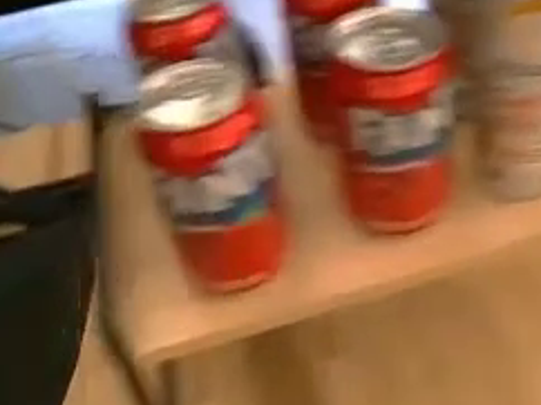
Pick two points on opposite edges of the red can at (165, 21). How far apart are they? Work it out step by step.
Actual size ≈ 5.8 cm
Edge pixels: (127, 25), (229, 15)
Size in pixels = √((229 - 127)² + (25 - 15)²) = 102 px
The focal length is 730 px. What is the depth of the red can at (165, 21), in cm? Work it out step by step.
Distance from the camera = focal length · actual size / size in pixels = 730 · 5.8 / 102 = 41.5 cm
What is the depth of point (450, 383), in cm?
50.5
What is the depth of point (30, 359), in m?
0.09
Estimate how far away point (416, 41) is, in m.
0.35
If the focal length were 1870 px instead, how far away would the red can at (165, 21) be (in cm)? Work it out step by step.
Distance from the camera = focal length · actual size / size in pixels = 1870 · 5.8 / 102 = 106.3 cm
